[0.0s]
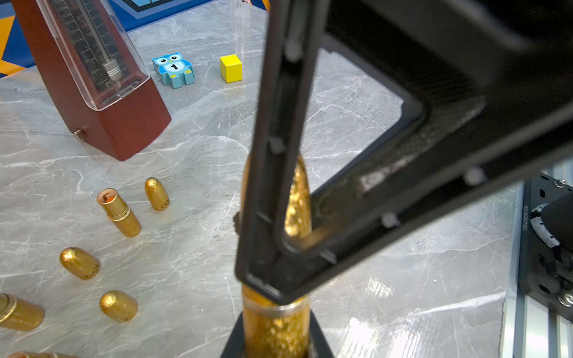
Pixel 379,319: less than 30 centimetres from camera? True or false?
True.
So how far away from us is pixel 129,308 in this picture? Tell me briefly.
Pixel 129,308 appears at a camera distance of 19.9 centimetres.
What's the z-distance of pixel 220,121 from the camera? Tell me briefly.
Pixel 220,121 is at a depth of 36.5 centimetres.
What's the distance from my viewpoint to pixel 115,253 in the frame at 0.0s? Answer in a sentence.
The distance between the lens and pixel 115,253 in the frame at 0.0s is 23.8 centimetres.
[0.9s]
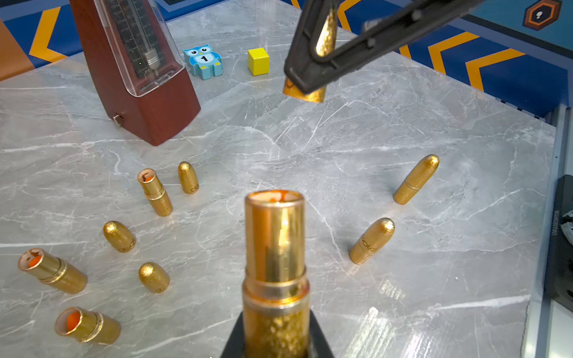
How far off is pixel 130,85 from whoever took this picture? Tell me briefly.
The camera sees pixel 130,85 at a depth of 26.8 centimetres.
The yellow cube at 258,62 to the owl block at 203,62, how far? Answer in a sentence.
Measured in 3D, the distance from the yellow cube at 258,62 to the owl block at 203,62 is 9.2 centimetres.
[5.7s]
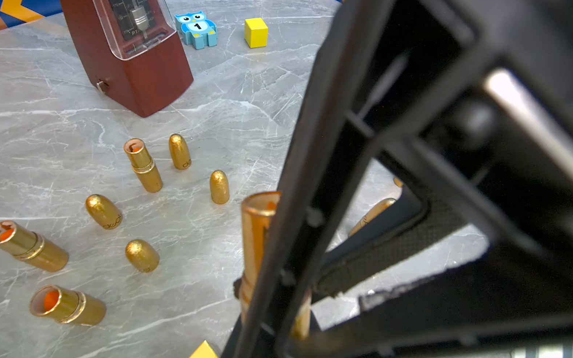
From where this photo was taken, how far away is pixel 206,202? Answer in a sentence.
In this image, the depth of pixel 206,202 is roughly 25.3 centimetres.
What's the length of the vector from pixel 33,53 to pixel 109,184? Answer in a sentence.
The segment joining pixel 33,53 and pixel 109,184 has a length of 24.9 centimetres.
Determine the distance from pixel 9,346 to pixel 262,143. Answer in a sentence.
The segment joining pixel 9,346 and pixel 262,143 has a length of 26.7 centimetres.
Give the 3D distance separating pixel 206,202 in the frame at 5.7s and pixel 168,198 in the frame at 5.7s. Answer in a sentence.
Pixel 206,202 in the frame at 5.7s and pixel 168,198 in the frame at 5.7s sit about 3.7 centimetres from each other.
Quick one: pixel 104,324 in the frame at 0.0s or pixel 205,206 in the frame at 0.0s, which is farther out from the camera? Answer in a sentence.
As for pixel 205,206 in the frame at 0.0s and pixel 104,324 in the frame at 0.0s, the farther away is pixel 205,206 in the frame at 0.0s.
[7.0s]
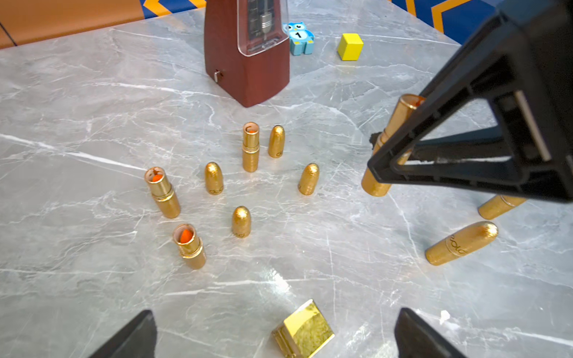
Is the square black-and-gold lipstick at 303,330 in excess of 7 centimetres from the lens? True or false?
True.
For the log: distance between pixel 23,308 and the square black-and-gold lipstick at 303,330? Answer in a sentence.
The Euclidean distance from pixel 23,308 to the square black-and-gold lipstick at 303,330 measures 22.4 centimetres.
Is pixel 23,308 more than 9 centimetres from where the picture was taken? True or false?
True.
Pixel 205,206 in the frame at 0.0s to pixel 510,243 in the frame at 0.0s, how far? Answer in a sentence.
As the crow flies, pixel 205,206 in the frame at 0.0s to pixel 510,243 in the frame at 0.0s is 36.7 centimetres.
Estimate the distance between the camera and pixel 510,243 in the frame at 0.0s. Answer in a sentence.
Pixel 510,243 in the frame at 0.0s appears at a camera distance of 30.6 centimetres.
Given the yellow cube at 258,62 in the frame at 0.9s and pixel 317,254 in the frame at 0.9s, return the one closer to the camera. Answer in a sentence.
Depth-wise, of the yellow cube at 258,62 in the frame at 0.9s and pixel 317,254 in the frame at 0.9s, the nearer is pixel 317,254 in the frame at 0.9s.
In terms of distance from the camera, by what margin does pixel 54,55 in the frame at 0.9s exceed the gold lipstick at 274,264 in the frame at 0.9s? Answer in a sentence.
The distance from the camera to pixel 54,55 in the frame at 0.9s minus the distance to the gold lipstick at 274,264 in the frame at 0.9s comes out to 36.6 centimetres.
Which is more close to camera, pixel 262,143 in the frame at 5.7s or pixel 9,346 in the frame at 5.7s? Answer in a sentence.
Of pixel 262,143 in the frame at 5.7s and pixel 9,346 in the frame at 5.7s, the shallower in depth is pixel 9,346 in the frame at 5.7s.
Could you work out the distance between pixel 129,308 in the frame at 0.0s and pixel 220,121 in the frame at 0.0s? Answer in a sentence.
Between pixel 129,308 in the frame at 0.0s and pixel 220,121 in the frame at 0.0s, the distance is 24.8 centimetres.
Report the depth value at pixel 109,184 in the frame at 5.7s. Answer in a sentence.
The camera sees pixel 109,184 in the frame at 5.7s at a depth of 24.5 centimetres.
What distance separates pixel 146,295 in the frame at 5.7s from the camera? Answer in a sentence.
Measured from the camera, pixel 146,295 in the frame at 5.7s is 20.0 centimetres away.
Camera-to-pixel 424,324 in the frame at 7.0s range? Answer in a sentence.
From where the picture was taken, pixel 424,324 in the frame at 7.0s is about 8.5 centimetres away.
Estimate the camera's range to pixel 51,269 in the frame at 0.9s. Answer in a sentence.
Pixel 51,269 in the frame at 0.9s lies at roughly 18.4 centimetres from the camera.
